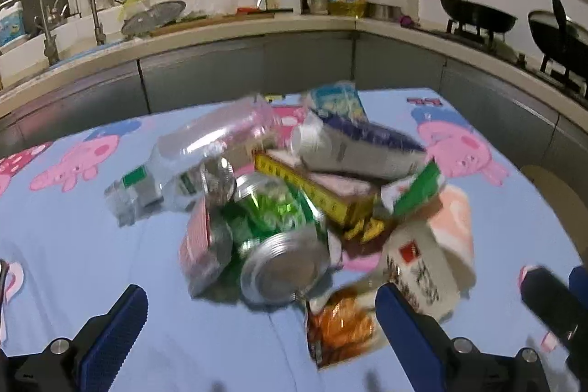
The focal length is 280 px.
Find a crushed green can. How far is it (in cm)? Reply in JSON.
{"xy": [278, 244], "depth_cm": 18.4}
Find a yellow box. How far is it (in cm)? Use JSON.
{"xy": [310, 189], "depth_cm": 24.1}
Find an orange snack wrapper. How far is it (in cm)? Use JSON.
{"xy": [340, 326], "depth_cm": 18.0}
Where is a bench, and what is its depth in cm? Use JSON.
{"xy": [73, 258], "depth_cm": 25.2}
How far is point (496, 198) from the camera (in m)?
0.267
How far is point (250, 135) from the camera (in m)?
0.285
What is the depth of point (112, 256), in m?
0.253
